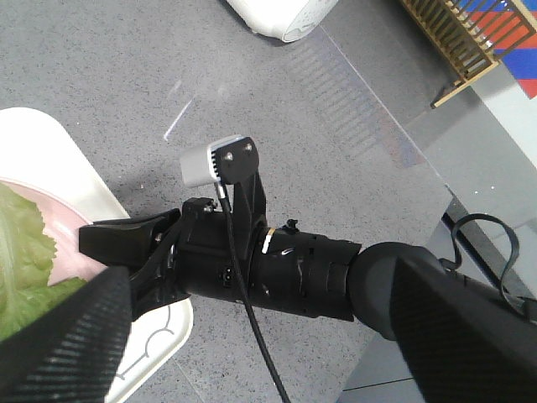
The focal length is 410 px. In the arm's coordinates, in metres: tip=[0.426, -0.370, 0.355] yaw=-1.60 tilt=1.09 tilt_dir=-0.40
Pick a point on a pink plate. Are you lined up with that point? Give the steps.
Pink plate: at (64, 222)
Going straight down, the gripper lands at: (34, 397)
Gap right in the picture ≈ -0.021 m (measured in the arm's xy plane; from this camera angle, the point appears right of the landing spot)
Gap up in the picture ≈ 0.117 m
Picture right, in the arm's axes = (cos(yaw), sin(yaw)) = (cos(-1.60), sin(-1.60)) = (-0.029, -1.000)
Picture up, in the arm's axes = (-sin(yaw), cos(yaw)) = (1.000, -0.029)
Move = gap right * picture right + gap up * picture up = -0.021 * (-0.029, -1.000) + 0.117 * (1.000, -0.029) = (0.118, 0.018) m
Target = tip + move = (0.426, -0.370) + (0.118, 0.018) = (0.544, -0.352) m
Distance to move = sqrt(0.118^2 + 0.018^2) = 0.119 m
Lined up (within 0.02 m)? 0.119 >= 0.02, so no
